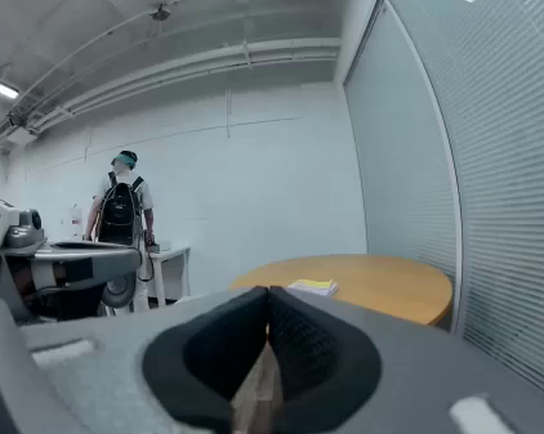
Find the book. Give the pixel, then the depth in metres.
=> (x=311, y=286), 0.82 m
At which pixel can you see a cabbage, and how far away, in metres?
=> Not in frame.
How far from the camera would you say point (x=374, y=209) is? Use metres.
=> 1.61 m.
